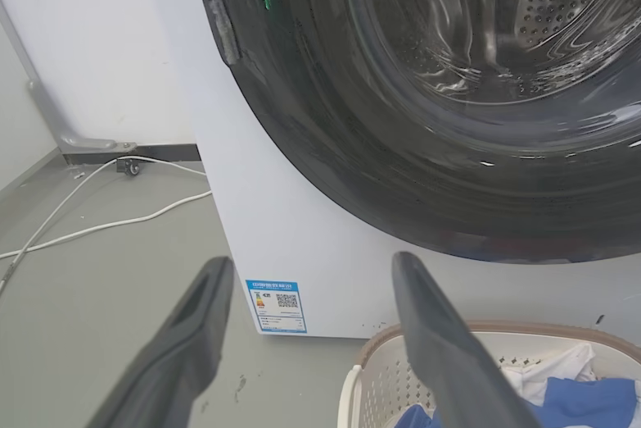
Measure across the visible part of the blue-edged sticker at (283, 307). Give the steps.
Real size ≈ 6.6 cm
Opposite edges: (254, 307), (301, 307)
Apparent size = 301 − 254 = 47 px
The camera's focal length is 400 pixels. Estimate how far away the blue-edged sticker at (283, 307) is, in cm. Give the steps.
Depth = focal length × real size / apparent size = 400 × 6.6 / 47 = 56.2 cm
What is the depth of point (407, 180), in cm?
35.0
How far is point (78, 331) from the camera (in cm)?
67.3
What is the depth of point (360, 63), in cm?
32.1
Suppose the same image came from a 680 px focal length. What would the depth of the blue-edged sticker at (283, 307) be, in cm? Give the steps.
Depth = focal length × real size / apparent size = 680 × 6.6 / 47 = 95.5 cm
